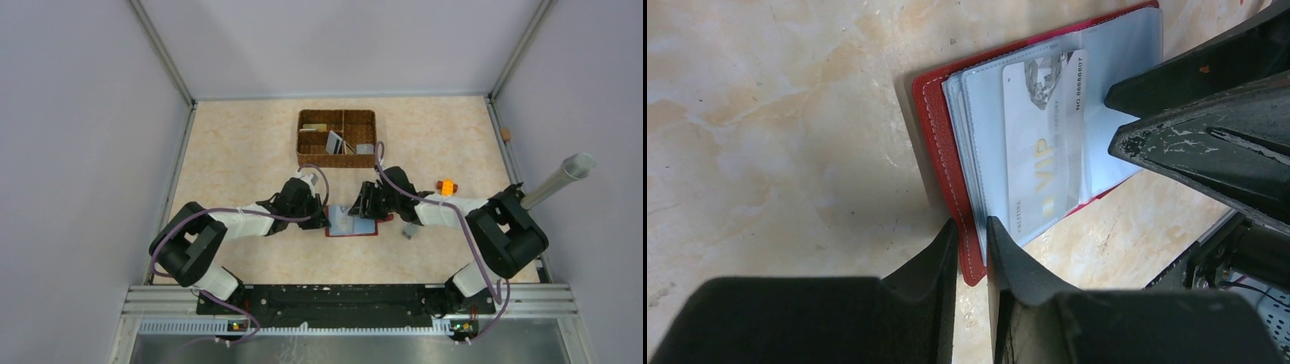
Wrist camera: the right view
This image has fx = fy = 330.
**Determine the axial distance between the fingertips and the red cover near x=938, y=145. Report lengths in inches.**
0.5

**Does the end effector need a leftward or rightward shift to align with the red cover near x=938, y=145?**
left

